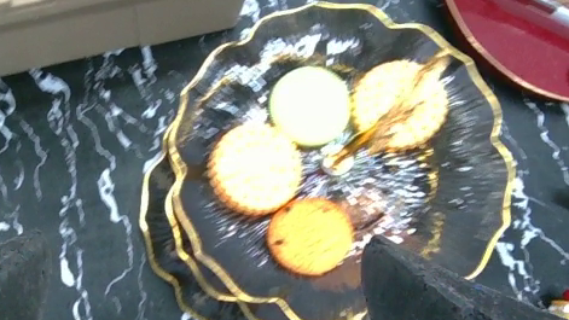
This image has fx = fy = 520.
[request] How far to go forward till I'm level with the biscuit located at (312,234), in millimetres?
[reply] ~66 mm
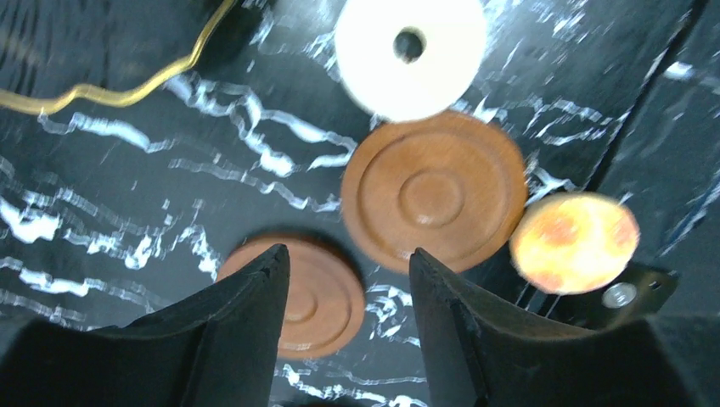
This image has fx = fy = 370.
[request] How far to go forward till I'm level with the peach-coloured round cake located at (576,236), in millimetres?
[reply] ~31 mm
